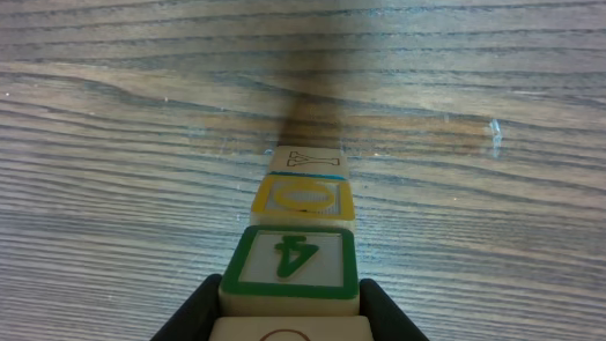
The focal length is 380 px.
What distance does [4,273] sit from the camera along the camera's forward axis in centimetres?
19.6

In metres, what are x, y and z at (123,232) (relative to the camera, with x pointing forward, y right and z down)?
(0.182, -0.087, 0.030)

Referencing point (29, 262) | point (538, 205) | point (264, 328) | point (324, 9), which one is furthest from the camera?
point (29, 262)

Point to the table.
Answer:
(74, 91)

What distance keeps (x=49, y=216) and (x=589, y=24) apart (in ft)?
0.808

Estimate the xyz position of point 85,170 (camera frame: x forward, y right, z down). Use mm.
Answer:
(171, -100, 0)

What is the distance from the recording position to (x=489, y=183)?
0.526ft

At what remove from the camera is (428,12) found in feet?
0.454

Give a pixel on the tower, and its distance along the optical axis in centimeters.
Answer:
(303, 199), 11.6 centimeters

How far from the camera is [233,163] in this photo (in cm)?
16.5

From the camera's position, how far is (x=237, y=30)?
0.145m

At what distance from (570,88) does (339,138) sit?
92 millimetres

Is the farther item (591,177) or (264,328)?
(591,177)

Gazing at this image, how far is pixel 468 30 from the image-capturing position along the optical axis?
0.140 meters

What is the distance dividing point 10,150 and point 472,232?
214 mm

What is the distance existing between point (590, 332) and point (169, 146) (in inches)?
8.61

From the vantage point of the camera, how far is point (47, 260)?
0.626ft

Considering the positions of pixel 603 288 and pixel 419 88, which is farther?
pixel 603 288

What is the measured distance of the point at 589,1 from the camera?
13.3 centimetres
